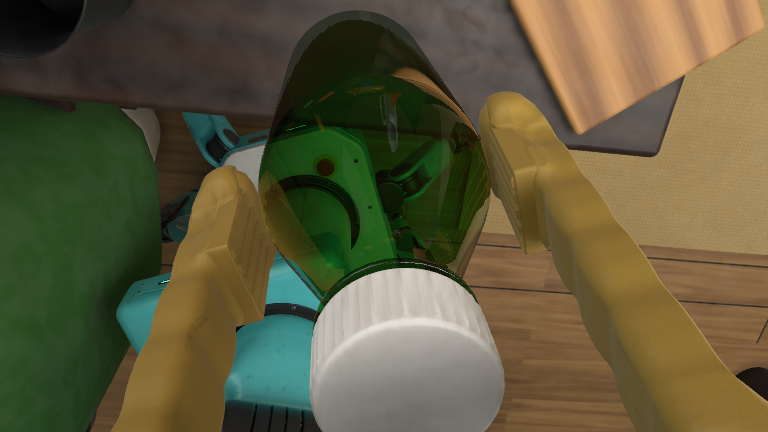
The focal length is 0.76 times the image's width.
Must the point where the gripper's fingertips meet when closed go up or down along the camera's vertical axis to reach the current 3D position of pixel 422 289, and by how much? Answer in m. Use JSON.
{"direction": "down", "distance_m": 0.023}

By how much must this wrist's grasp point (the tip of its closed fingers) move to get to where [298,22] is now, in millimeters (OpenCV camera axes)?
(-76, -169, 366)

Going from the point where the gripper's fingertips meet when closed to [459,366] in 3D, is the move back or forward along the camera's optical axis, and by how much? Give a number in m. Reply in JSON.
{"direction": "back", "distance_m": 0.079}

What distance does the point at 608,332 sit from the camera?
10.4 cm

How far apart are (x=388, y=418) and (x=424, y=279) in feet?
0.082

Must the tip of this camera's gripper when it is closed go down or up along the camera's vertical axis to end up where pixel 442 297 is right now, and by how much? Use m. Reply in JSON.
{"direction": "down", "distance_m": 0.024}

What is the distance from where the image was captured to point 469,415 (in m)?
0.103

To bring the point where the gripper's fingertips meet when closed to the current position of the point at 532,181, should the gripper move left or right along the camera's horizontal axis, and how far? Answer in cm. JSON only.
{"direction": "right", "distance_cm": 3.8}

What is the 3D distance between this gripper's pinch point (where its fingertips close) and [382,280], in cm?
7.5

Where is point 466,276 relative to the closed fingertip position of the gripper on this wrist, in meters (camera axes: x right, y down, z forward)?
(0.245, 0.188, 1.540)

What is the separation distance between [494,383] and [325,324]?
0.031m

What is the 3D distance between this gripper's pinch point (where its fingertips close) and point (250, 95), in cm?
42.6

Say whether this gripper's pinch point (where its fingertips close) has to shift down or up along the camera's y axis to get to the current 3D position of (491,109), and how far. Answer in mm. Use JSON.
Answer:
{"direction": "up", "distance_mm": 19}

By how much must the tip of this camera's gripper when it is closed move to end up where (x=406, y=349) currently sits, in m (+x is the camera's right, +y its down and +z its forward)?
(0.007, 0.032, -0.081)

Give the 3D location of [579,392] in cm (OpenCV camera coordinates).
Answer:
(64.8, 58.5, 194.1)

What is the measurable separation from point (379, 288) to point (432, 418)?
25 millimetres

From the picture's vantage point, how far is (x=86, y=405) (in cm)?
74.6

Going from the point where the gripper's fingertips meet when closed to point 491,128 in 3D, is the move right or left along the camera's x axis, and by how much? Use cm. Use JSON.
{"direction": "right", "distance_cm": 3.2}

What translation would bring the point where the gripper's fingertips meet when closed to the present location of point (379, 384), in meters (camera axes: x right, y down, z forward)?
(0.003, 0.039, -0.078)

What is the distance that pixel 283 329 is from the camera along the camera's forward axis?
0.697 m
